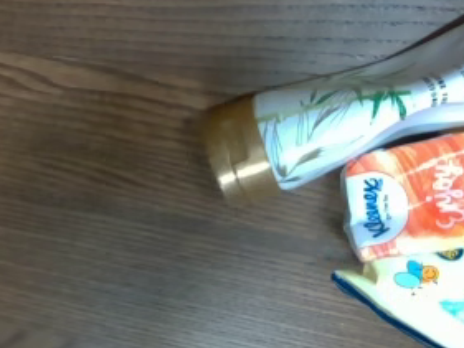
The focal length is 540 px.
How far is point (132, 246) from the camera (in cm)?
30.7
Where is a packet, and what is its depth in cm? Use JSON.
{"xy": [443, 195], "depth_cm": 23.3}
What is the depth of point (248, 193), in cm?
24.8
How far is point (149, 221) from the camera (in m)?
0.301
